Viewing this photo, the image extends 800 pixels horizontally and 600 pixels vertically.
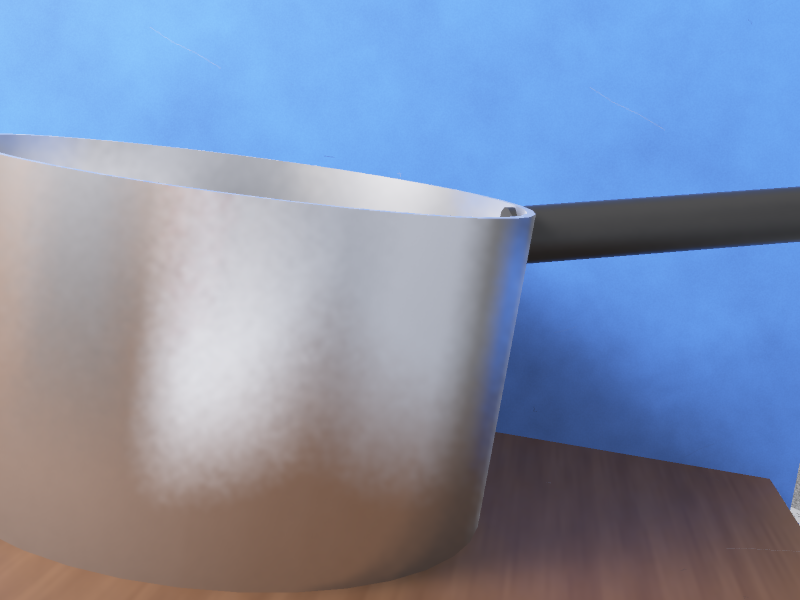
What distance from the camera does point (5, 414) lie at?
33.6cm

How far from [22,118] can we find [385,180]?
19.2 cm

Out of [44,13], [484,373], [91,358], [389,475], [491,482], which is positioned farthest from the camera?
[44,13]

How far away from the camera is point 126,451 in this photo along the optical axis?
1.052ft

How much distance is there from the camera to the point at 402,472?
34.4 centimetres

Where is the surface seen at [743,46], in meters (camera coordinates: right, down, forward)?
(0.153, -0.113, 0.502)

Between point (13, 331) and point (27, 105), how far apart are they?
0.252m

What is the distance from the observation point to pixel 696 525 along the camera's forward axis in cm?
44.7

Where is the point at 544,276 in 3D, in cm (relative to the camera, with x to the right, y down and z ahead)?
(6.8, -1.1, 52.9)

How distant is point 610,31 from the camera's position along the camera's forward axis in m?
0.509

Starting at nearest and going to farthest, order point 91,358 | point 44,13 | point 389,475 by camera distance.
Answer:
point 91,358 → point 389,475 → point 44,13

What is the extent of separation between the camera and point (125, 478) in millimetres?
322

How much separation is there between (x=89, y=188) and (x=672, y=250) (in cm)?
22.9

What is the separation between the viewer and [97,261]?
1.029ft

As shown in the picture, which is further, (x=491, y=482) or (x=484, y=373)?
(x=491, y=482)

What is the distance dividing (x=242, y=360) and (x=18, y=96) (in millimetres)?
297

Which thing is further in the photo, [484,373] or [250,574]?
[484,373]

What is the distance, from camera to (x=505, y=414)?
1.773 feet

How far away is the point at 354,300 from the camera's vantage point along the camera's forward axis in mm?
321

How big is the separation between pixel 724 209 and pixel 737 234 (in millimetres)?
11

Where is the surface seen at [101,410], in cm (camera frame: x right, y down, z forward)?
(-8.5, 3.1, 32.0)

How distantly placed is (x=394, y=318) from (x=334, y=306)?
0.020 m
